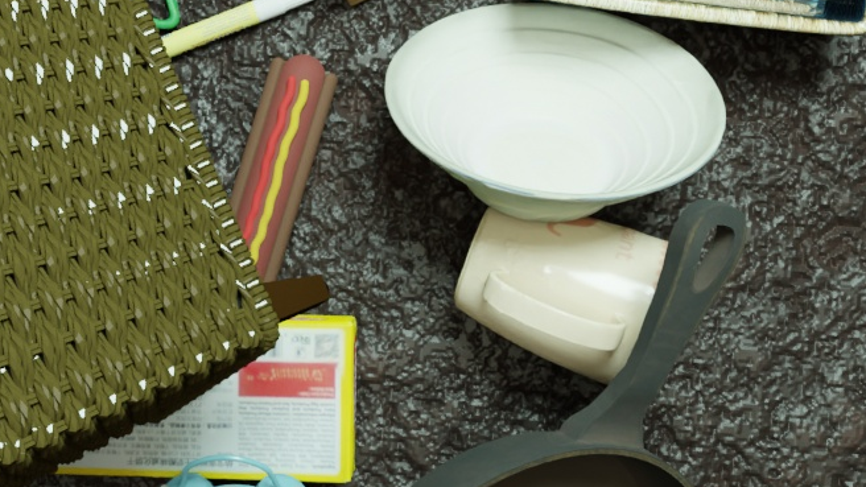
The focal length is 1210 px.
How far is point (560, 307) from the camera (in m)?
0.612
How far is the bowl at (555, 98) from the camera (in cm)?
65.9
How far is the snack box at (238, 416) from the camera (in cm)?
70.8
